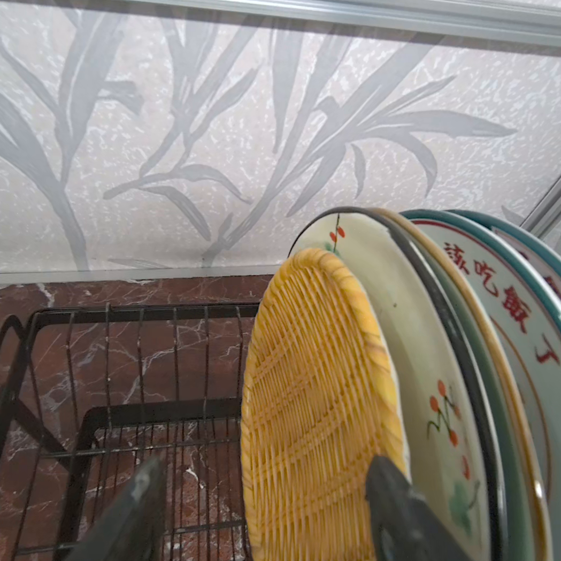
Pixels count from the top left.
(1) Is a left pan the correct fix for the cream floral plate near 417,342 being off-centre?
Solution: no
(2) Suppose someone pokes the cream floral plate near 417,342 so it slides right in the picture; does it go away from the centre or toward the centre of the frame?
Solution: away from the centre
